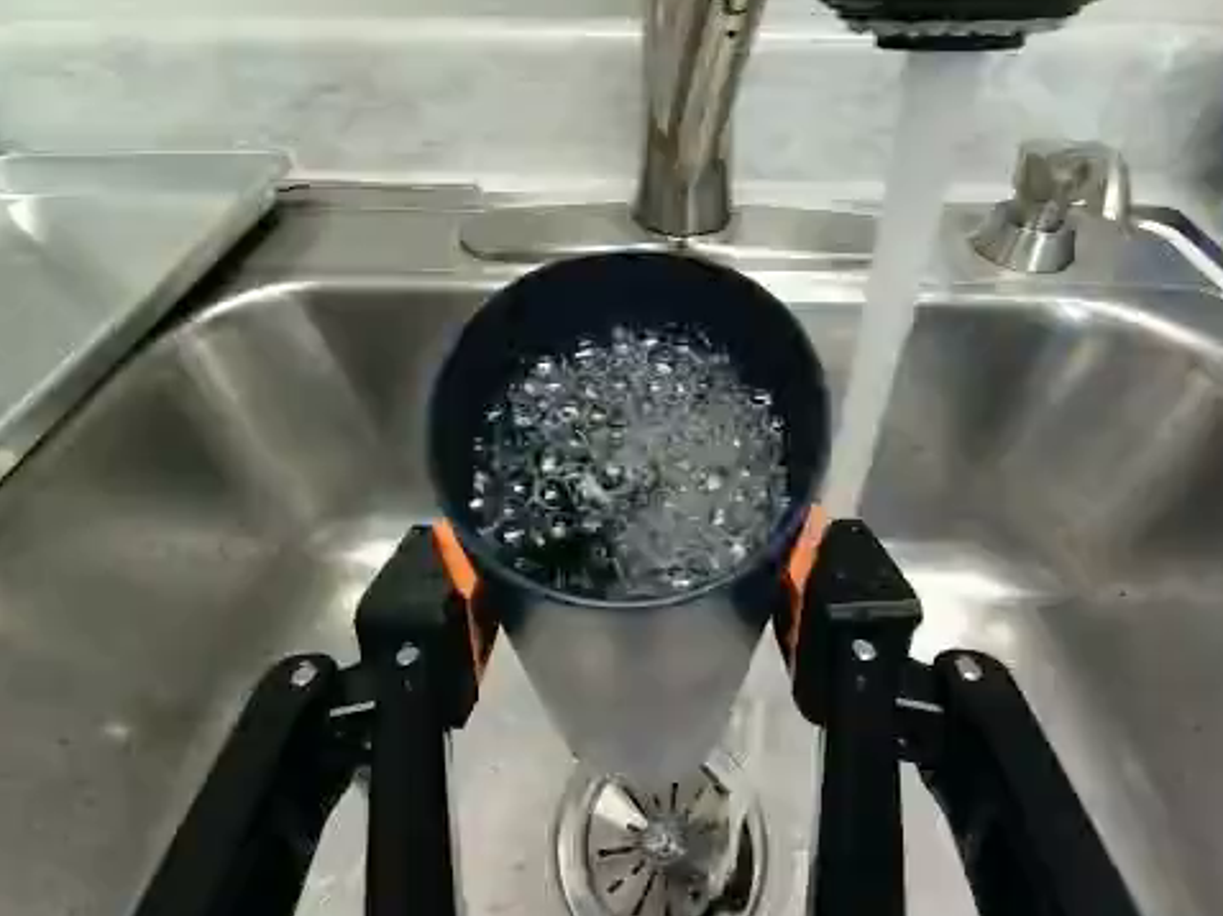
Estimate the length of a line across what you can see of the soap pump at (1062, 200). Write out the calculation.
Physical size ≈ 7.0 cm
Edge pixels: (1024, 272), (1094, 141)
Size in the image = √((1094 − 1024)² + (272 − 141)²) = 149 px
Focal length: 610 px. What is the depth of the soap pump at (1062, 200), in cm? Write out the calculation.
Distance from the camera = focal length × physical size / size in the image = 610 × 7.0 / 149 = 28.7 cm
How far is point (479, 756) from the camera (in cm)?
35.9
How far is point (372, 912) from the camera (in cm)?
8.2
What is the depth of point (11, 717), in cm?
23.4
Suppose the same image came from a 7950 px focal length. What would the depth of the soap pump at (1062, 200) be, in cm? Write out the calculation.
Distance from the camera = focal length × physical size / size in the image = 7950 × 7.0 / 149 = 373.5 cm
